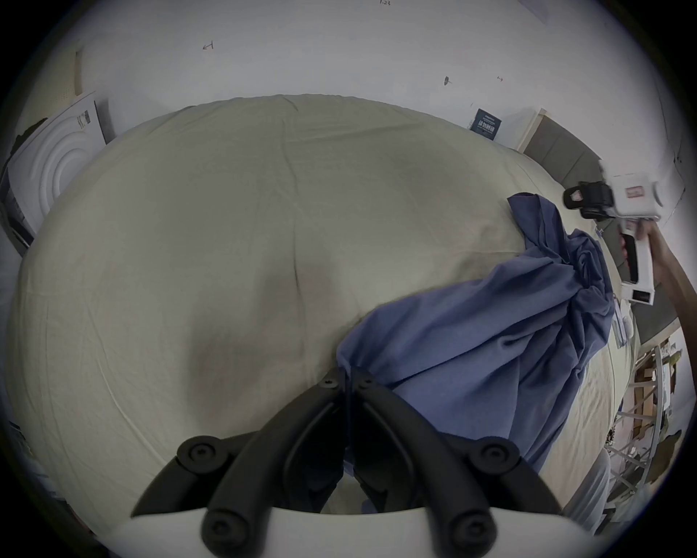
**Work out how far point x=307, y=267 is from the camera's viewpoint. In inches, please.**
5.3 in

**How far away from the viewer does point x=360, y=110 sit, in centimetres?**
39.0 cm

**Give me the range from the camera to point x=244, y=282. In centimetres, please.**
12.3 cm

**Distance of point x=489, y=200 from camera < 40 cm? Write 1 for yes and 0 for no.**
1

